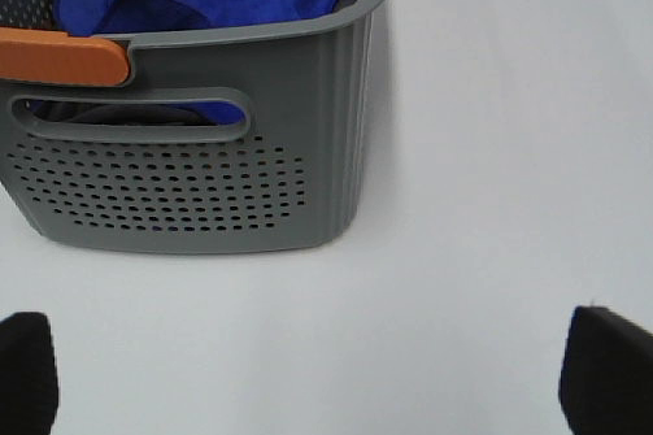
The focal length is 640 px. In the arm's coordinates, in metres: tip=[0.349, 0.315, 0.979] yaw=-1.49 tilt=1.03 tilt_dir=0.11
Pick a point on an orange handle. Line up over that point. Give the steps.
Orange handle: pixel (13, 47)
Where the gripper would land: below the image
Error right in the image ≈ -0.130 m
Error up in the image ≈ 0.175 m
Image right, in the arm's axes = (cos(yaw), sin(yaw)) = (cos(-1.49), sin(-1.49)) = (0.081, -0.997)
Image up, in the arm's axes = (-sin(yaw), cos(yaw)) = (0.997, 0.081)
Move = error right × image right + error up × image up = -0.130 × (0.081, -0.997) + 0.175 × (0.997, 0.081) = (0.164, 0.144) m
Target = tip + move = (0.349, 0.315) + (0.164, 0.144) = (0.513, 0.459) m
Length of the move = √(0.164² + 0.144²) = 0.218 m
Lined up before the move (within 0.02 m)? 0.218 ≥ 0.02, so no
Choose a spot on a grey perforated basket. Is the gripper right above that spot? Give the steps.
Grey perforated basket: pixel (182, 185)
Where the gripper would land: below the image
Error right in the image ≈ -0.076 m
Error up in the image ≈ 0.180 m
Image right, in the arm's axes = (cos(yaw), sin(yaw)) = (cos(-1.49), sin(-1.49)) = (0.081, -0.997)
Image up, in the arm's axes = (-sin(yaw), cos(yaw)) = (0.997, 0.081)
Move = error right × image right + error up × image up = -0.076 × (0.081, -0.997) + 0.180 × (0.997, 0.081) = (0.173, 0.090) m
Target = tip + move = (0.349, 0.315) + (0.173, 0.090) = (0.522, 0.405) m
Length of the move = √(0.173² + 0.090²) = 0.195 m
Lined up (within 0.02 m)? 0.195 ≥ 0.02, so no
